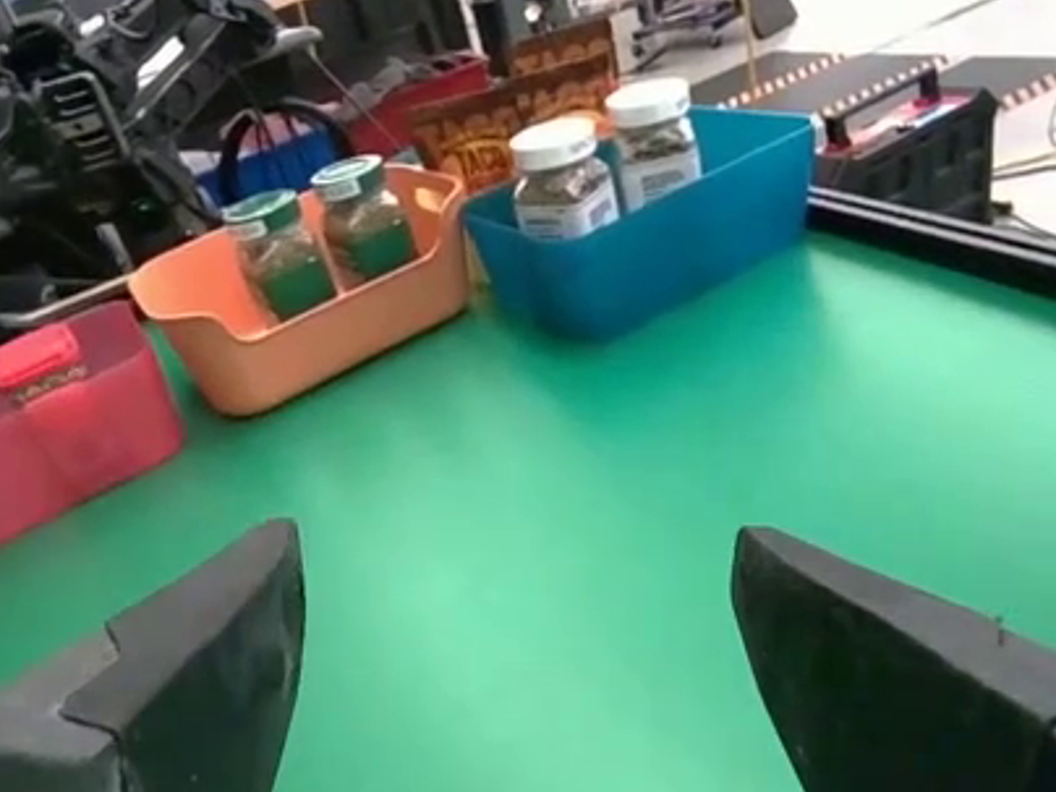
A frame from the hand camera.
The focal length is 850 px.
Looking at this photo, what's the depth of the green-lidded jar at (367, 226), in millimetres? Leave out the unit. 498
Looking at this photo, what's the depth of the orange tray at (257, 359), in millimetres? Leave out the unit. 483
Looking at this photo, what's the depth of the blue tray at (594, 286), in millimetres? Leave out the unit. 446
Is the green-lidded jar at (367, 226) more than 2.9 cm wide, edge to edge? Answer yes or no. yes
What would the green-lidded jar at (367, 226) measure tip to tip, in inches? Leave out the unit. 2.7
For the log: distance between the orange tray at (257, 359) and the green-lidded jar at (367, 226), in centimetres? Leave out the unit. 10.1
